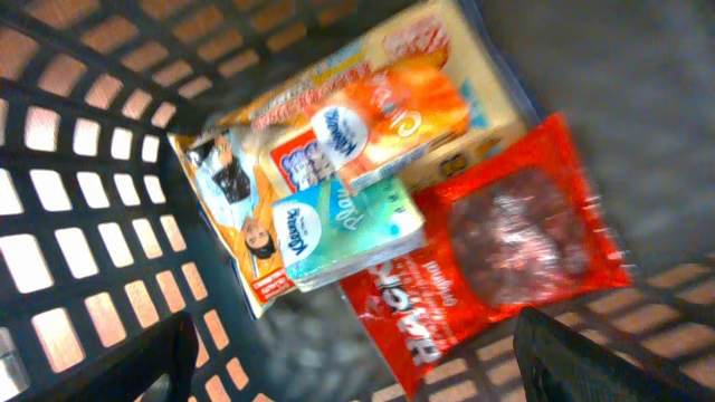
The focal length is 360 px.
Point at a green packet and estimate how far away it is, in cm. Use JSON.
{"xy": [343, 232], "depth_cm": 19.0}
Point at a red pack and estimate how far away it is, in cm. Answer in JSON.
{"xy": [520, 251], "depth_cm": 21.3}
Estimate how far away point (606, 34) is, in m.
0.231
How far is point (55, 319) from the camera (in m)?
0.152
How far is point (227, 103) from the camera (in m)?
0.256
